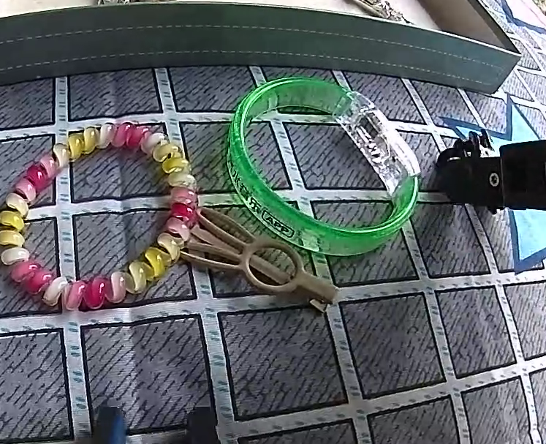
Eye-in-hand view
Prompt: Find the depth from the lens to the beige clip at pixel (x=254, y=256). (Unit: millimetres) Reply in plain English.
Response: The range from the camera to the beige clip at pixel (x=254, y=256) is 150 mm.

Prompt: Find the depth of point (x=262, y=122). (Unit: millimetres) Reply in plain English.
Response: The range from the camera to point (x=262, y=122) is 186 mm.

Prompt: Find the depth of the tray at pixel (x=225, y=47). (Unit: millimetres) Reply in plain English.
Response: The range from the camera to the tray at pixel (x=225, y=47) is 189 mm.

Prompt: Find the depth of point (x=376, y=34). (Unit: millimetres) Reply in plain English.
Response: The range from the camera to point (x=376, y=34) is 200 mm.

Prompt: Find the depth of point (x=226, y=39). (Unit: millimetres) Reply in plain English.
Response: The range from the camera to point (x=226, y=39) is 185 mm.

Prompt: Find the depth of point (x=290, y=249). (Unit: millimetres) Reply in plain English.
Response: The range from the camera to point (x=290, y=249) is 151 mm.

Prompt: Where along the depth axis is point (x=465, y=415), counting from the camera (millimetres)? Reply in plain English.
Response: The depth of point (x=465, y=415) is 147 mm.

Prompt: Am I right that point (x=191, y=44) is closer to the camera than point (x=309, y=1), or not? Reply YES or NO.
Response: YES

